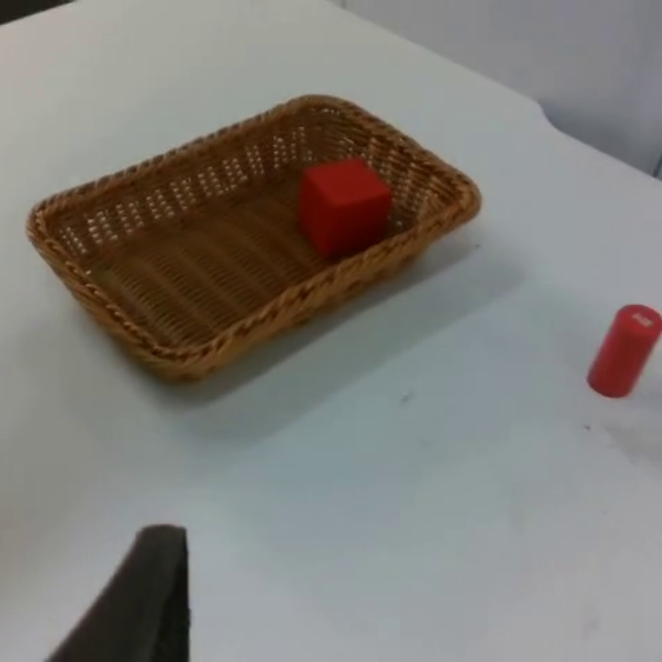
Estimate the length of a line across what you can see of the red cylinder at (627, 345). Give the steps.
Real size ~ 6.6 cm
Opposite edges: (603, 395), (647, 306)
Size in the image = sqrt((647 - 603)**2 + (395 - 306)**2) = 99 px
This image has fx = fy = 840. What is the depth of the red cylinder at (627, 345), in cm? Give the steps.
Distance from the camera = focal length * real size / size in the image = 840 * 6.6 / 99 = 56.0 cm
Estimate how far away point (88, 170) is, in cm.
74.0
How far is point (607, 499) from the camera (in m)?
0.506
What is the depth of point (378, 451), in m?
0.529
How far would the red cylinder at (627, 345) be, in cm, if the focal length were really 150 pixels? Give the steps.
Distance from the camera = focal length * real size / size in the image = 150 * 6.6 / 99 = 10.0 cm
